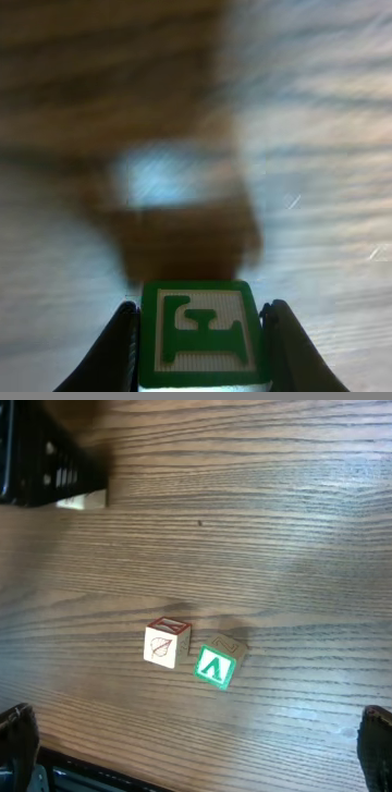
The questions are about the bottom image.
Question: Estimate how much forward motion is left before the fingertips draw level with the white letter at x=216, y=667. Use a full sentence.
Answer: In the gripper's forward direction, the gap from the tips to the white letter at x=216, y=667 measures 0.155 m.

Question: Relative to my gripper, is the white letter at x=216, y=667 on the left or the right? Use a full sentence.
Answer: To bring the tool in line with the white letter at x=216, y=667, nudge it right.

